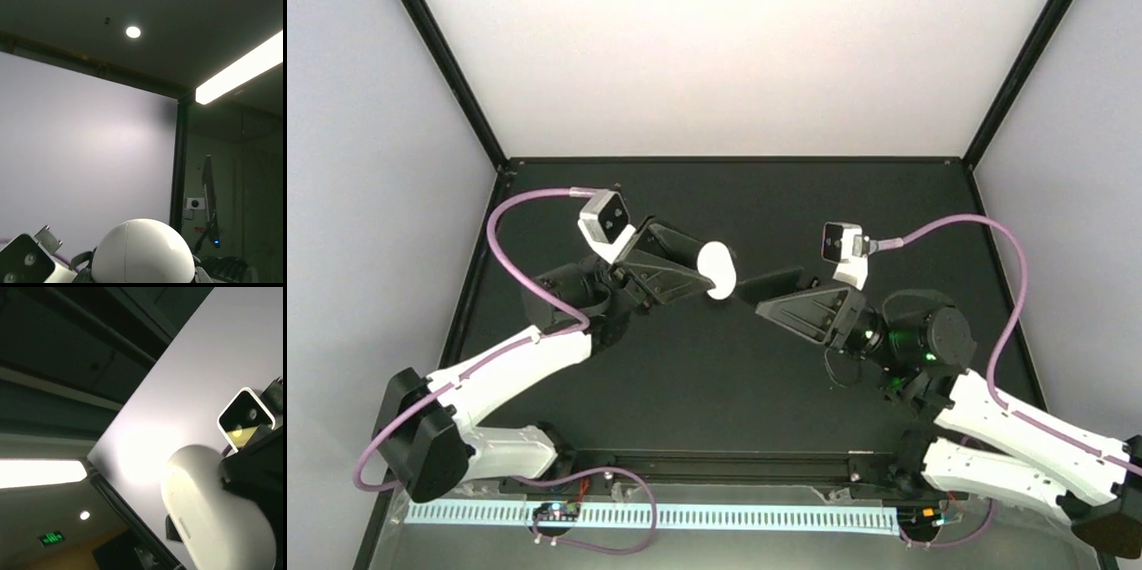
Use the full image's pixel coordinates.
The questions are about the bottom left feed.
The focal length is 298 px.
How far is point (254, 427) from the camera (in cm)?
23.1
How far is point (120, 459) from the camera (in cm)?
86.2
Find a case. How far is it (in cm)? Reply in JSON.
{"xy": [216, 522], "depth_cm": 11.5}
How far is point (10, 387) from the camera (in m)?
2.047
